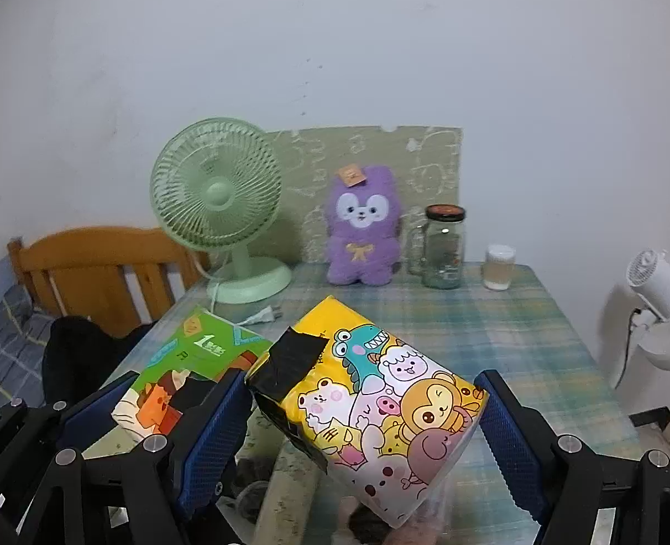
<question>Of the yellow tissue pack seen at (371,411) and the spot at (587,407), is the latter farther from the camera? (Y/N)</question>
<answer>Y</answer>
